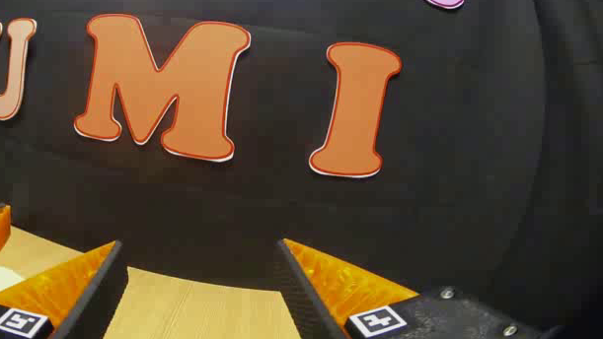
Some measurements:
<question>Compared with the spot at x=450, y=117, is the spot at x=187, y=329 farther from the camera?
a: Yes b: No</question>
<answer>b: No</answer>
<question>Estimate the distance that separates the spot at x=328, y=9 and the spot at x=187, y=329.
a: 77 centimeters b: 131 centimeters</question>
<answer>a: 77 centimeters</answer>
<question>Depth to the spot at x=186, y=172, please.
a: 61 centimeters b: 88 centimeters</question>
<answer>a: 61 centimeters</answer>
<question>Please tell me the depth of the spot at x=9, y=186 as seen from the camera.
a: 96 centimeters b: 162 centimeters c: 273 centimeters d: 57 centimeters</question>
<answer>d: 57 centimeters</answer>
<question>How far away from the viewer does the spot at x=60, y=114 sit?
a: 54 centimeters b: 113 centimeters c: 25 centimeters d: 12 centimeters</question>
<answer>a: 54 centimeters</answer>
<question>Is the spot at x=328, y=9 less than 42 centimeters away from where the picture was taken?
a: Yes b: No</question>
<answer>b: No</answer>
